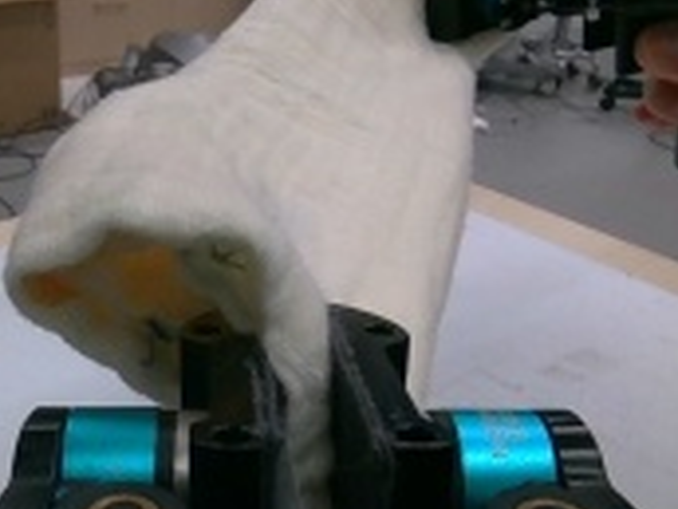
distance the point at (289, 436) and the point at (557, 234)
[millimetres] 630 millimetres
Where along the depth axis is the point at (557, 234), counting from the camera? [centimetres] 70.3 centimetres
